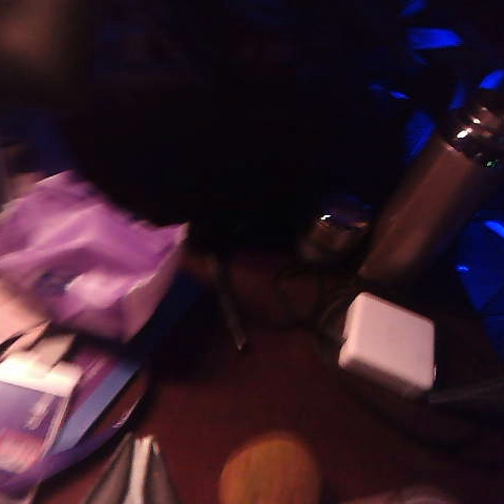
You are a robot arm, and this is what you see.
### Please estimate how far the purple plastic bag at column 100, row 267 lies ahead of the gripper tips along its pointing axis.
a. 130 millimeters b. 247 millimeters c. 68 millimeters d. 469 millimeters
b. 247 millimeters

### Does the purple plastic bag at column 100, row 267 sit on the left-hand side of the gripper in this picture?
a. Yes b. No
a. Yes

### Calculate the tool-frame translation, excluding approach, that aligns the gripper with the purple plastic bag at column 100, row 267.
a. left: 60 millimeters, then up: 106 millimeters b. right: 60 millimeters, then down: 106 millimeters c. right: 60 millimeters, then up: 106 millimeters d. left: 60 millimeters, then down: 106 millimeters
d. left: 60 millimeters, then down: 106 millimeters

